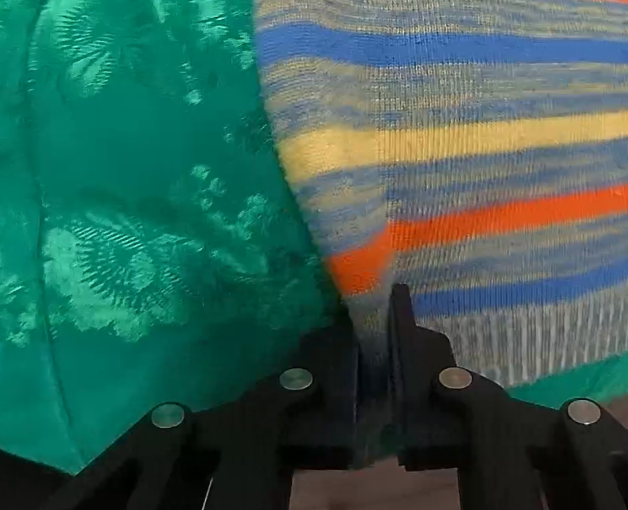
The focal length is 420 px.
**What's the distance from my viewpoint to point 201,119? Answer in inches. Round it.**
Looks like 4 in.

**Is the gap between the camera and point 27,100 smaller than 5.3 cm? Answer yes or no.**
no

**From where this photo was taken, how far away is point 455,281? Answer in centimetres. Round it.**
I'd estimate 12 cm.

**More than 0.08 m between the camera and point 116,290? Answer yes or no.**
yes

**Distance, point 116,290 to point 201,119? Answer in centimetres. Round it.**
Approximately 5 cm.

